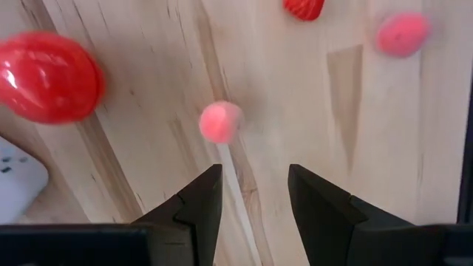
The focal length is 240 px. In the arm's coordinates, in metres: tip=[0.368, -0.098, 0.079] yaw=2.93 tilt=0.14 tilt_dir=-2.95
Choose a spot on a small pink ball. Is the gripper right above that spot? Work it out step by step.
Small pink ball: pixel (220, 121)
Going straight down, the gripper lands at: (238, 131)
Gap right in the picture ≈ -0.015 m
Gap up in the picture ≈ 0.011 m
Picture right, in the arm's axes = (cos(yaw), sin(yaw)) = (cos(2.93), sin(2.93)) = (-0.978, 0.210)
Picture up, in the arm's axes = (-sin(yaw), cos(yaw)) = (-0.210, -0.978)
Move = gap right × picture right + gap up × picture up = -0.015 × (-0.978, 0.210) + 0.011 × (-0.210, -0.978) = (0.012, -0.014) m
Goal = tip + move = (0.368, -0.098) + (0.012, -0.014) = (0.380, -0.112) m
Length of the move = √(0.012² + (-0.014)²) = 0.018 m
Lined up (within 0.02 m)? 0.018 < 0.02, so yes
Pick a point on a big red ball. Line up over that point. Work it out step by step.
Big red ball: pixel (48, 76)
Going straight down, the gripper lands at: (238, 131)
Gap right in the picture ≈ -0.110 m
Gap up in the picture ≈ 0.044 m
Picture right, in the arm's axes = (cos(yaw), sin(yaw)) = (cos(2.93), sin(2.93)) = (-0.978, 0.210)
Picture up, in the arm's axes = (-sin(yaw), cos(yaw)) = (-0.210, -0.978)
Move = gap right × picture right + gap up × picture up = -0.110 × (-0.978, 0.210) + 0.044 × (-0.210, -0.978) = (0.098, -0.066) m
Goal = tip + move = (0.368, -0.098) + (0.098, -0.066) = (0.466, -0.164) m
Length of the move = √(0.098² + (-0.066)²) = 0.118 m
Lined up before the move (within 0.02 m)? 0.118 ≥ 0.02, so no
